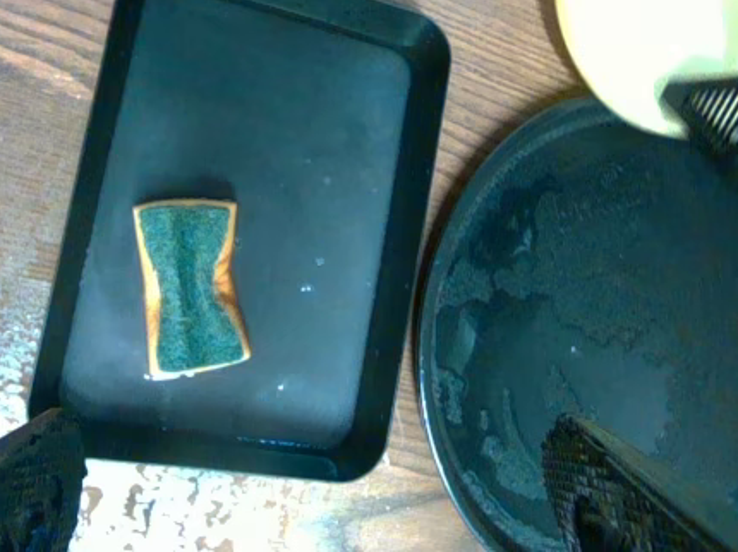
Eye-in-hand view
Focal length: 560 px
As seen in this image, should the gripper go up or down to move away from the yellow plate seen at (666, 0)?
down

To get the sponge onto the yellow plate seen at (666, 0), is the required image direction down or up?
up

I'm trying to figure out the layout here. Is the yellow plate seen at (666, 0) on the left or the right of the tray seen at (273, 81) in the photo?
right

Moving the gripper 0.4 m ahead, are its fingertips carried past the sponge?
yes

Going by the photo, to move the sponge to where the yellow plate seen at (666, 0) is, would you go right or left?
right

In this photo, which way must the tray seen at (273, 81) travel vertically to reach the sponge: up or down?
down

